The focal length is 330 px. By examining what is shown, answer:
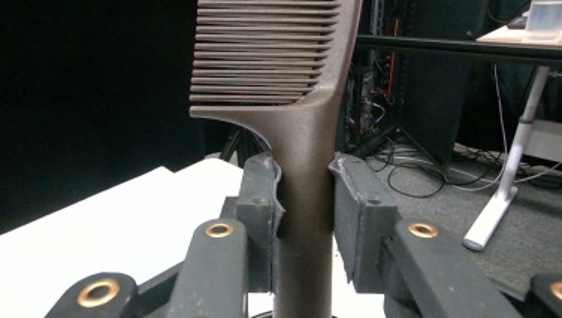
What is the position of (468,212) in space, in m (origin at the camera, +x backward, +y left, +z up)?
(-1.413, -0.814, -0.234)

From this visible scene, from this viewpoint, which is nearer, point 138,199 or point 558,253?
point 138,199

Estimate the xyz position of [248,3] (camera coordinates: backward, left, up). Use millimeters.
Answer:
(-95, 9, 46)

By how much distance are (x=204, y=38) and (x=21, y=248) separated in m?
0.397

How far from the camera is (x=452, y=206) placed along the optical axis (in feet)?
4.793

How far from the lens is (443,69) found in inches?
58.93

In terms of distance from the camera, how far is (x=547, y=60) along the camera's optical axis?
2.345ft

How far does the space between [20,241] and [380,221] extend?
44.6 centimetres

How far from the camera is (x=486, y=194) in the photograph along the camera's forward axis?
152.0cm

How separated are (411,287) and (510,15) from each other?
1752 millimetres

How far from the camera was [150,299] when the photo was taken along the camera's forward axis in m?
0.065

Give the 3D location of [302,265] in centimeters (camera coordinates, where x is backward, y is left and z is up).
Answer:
(-9.8, -0.7, -3.2)

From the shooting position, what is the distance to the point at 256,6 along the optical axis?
0.096 m

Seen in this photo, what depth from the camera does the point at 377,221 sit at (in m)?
0.075

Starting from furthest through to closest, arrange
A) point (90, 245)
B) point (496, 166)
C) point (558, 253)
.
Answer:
point (496, 166), point (558, 253), point (90, 245)

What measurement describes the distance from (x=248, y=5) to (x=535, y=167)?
1.940 m

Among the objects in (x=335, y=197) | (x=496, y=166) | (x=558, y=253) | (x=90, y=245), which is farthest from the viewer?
(x=496, y=166)

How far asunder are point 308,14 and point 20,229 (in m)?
0.458

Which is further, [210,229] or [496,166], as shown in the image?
[496,166]

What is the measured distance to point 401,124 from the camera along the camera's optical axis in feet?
6.408

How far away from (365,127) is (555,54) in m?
1.172

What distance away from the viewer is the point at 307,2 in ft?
0.311

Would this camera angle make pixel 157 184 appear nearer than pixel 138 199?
No
